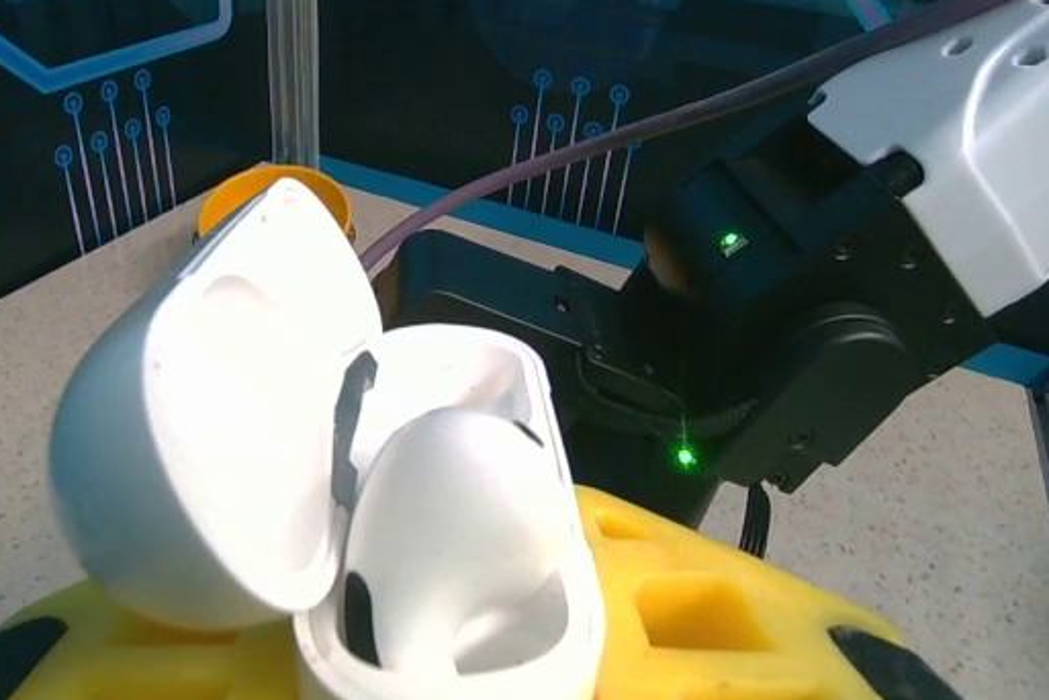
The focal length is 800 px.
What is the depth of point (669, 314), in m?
0.235
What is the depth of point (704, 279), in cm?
21.4
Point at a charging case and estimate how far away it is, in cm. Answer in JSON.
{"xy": [197, 439], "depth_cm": 5.6}
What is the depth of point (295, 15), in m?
0.807
